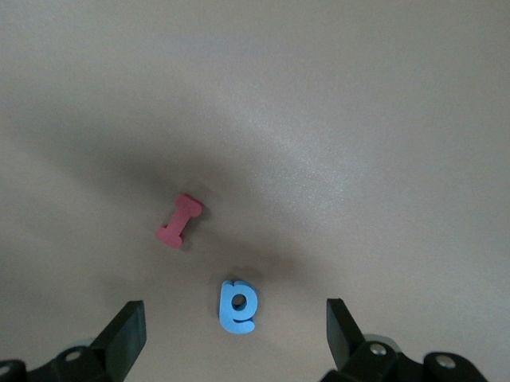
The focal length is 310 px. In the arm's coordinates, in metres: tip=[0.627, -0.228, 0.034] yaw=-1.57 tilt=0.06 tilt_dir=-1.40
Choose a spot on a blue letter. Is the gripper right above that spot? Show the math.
Blue letter: pixel (236, 318)
Going straight down, the gripper lands at: (236, 284)
Gap right in the image ≈ 0.000 m
Gap up in the image ≈ -0.022 m
Image right, in the arm's axes = (cos(yaw), sin(yaw)) = (cos(-1.57), sin(-1.57)) = (0.001, -1.000)
Image up, in the arm's axes = (-sin(yaw), cos(yaw)) = (1.000, 0.001)
Move = gap right × image right + gap up × image up = 0.000 × (0.001, -1.000) + (-0.022) × (1.000, 0.001) = (-0.022, 0.000) m
Goal = tip + move = (0.627, -0.228) + (-0.022, 0.000) = (0.605, -0.228) m
Length of the move = √((-0.022)² + 0.000²) = 0.022 m
Lined up (within 0.02 m)? 0.022 ≥ 0.02, so no
